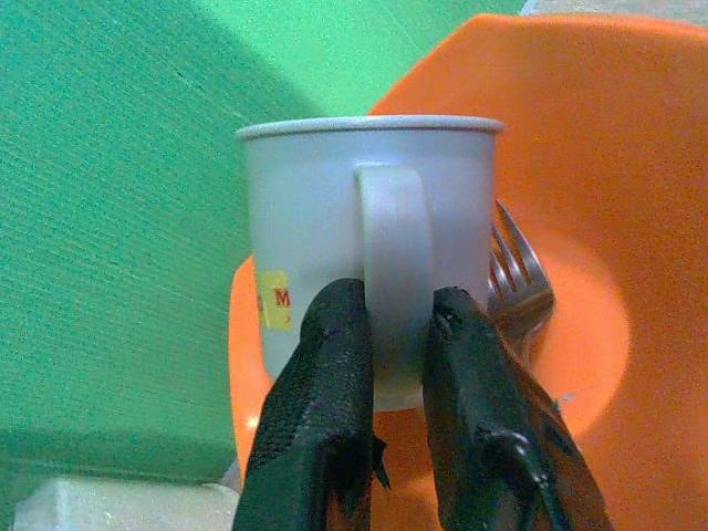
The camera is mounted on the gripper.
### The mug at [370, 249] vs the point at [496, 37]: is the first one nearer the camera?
Yes

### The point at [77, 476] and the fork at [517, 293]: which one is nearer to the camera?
The fork at [517, 293]

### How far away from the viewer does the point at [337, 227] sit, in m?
~0.10 m

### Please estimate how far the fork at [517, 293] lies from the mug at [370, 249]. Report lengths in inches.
~4 in

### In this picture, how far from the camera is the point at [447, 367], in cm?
~7 cm

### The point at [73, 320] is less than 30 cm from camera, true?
Yes

